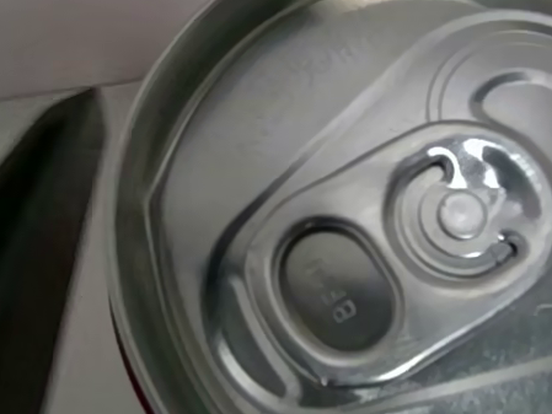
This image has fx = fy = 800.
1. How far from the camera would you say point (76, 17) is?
Its depth is about 7.7 inches.
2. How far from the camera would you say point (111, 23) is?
Its depth is about 7.9 inches.
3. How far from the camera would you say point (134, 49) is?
Its depth is about 8.4 inches.
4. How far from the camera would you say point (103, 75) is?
Its depth is about 8.7 inches.
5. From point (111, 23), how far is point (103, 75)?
Around 1.0 inches, point to point.
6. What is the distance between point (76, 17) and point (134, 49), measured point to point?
The distance is about 0.8 inches.
